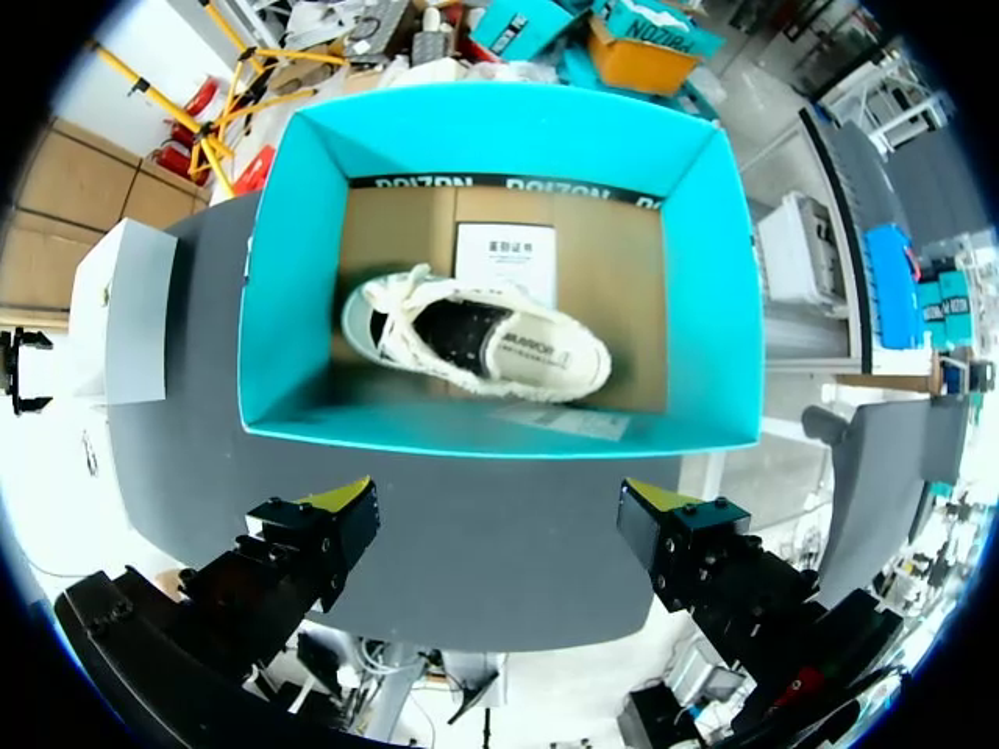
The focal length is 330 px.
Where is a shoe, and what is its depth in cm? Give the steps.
Pixel: (490, 342)
Edge pixels: (465, 389), (489, 289)
Apparent size = √((489 − 465)² + (389 − 289)²) = 103 px
True size ≈ 8.2 cm
Distance = focal length × true size / apparent size = 330 × 8.2 / 103 = 26.3 cm
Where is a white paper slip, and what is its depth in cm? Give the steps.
Pixel: (497, 253)
Edge pixels: (457, 260), (555, 267)
Apparent size = √((555 − 457)² + (267 − 260)²) = 98 px
True size ≈ 10.7 cm
Distance = focal length × true size / apparent size = 330 × 10.7 / 98 = 36.0 cm
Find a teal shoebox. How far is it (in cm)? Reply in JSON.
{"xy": [341, 144], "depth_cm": 25.0}
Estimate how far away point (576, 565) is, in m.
0.353
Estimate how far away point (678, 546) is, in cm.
6.9
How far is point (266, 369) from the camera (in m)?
0.219
